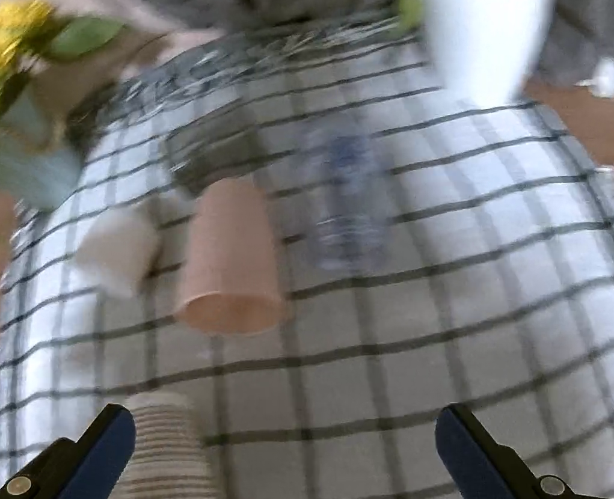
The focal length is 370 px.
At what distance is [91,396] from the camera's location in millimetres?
270

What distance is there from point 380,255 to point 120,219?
21.9 centimetres

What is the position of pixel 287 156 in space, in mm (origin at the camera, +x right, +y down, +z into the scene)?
(-19, -93, 364)

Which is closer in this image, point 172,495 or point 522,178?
point 172,495

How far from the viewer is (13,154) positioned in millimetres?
313

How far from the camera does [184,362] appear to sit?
272mm

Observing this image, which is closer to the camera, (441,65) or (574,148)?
(574,148)

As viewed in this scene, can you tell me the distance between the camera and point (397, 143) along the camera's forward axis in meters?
0.348

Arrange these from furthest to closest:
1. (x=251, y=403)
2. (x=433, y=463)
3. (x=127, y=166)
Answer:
(x=127, y=166) > (x=251, y=403) > (x=433, y=463)

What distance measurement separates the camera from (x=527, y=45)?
0.285m

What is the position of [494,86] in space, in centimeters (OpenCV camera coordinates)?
(20.1, -18.2, 33.6)

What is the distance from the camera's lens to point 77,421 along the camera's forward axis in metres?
0.259

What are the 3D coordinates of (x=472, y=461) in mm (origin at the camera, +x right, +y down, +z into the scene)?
(44, 53, 78)

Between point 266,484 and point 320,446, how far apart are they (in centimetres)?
4.6

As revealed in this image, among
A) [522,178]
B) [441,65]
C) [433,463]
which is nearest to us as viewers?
[433,463]

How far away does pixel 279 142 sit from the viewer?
376 mm

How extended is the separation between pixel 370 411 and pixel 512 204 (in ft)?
0.700

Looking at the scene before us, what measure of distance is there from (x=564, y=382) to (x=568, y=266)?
0.097 meters

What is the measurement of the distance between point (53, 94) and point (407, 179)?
473 millimetres

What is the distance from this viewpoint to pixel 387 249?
0.291 meters

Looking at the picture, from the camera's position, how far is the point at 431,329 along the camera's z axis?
25.2 cm

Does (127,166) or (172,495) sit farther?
(127,166)

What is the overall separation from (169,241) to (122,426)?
268mm
